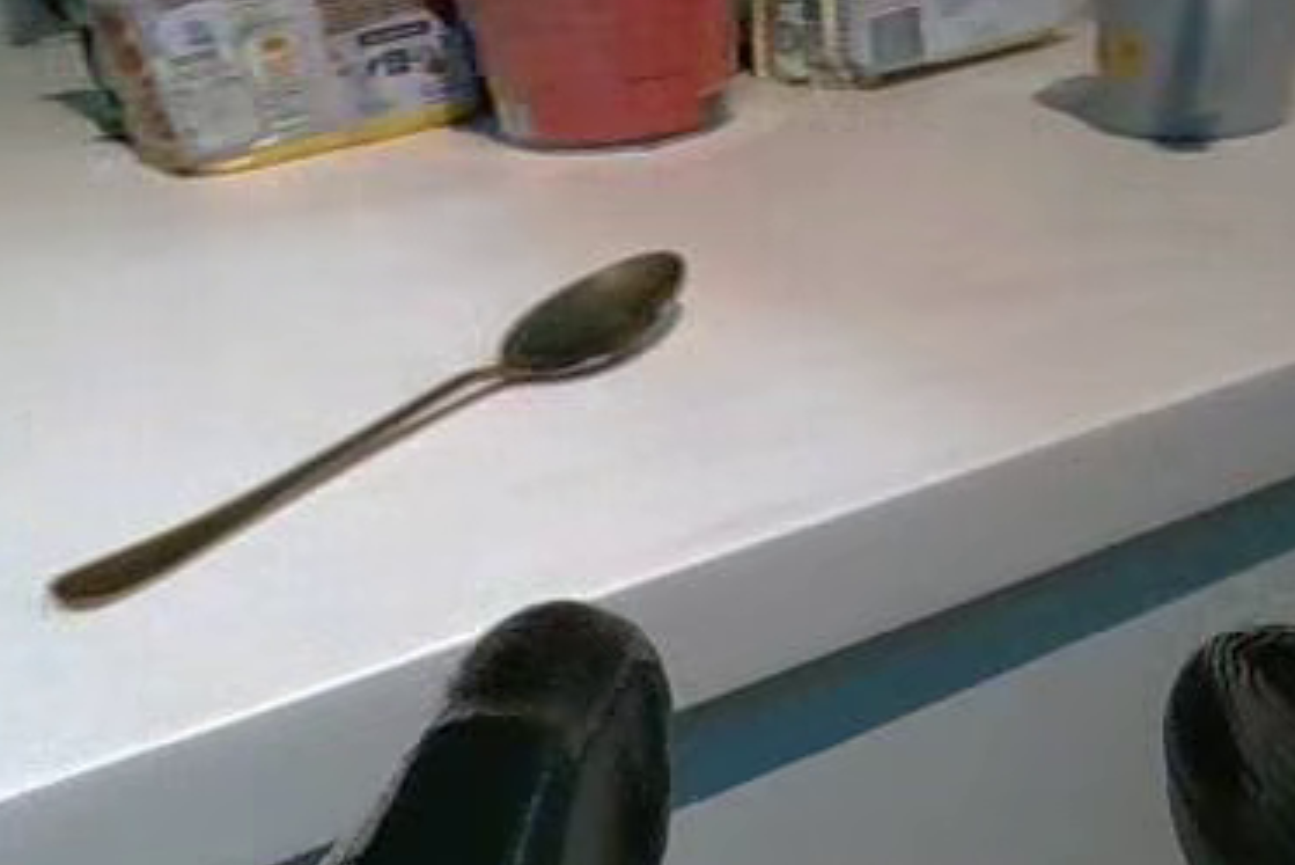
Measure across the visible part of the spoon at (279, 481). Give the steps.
Real size ≈ 18.0 cm
Endpoints: (53, 595), (683, 279)
Apparent size = sqrt((683 - 53)^2 + (595 - 279)^2) = 705 px
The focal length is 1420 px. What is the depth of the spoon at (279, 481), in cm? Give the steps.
Distance = focal length * real size / apparent size = 1420 * 18.0 / 705 = 36.3 cm
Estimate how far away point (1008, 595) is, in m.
0.349
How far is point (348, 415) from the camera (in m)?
0.367
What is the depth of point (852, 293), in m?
0.414
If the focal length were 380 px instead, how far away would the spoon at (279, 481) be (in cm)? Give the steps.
Distance = focal length * real size / apparent size = 380 * 18.0 / 705 = 9.7 cm
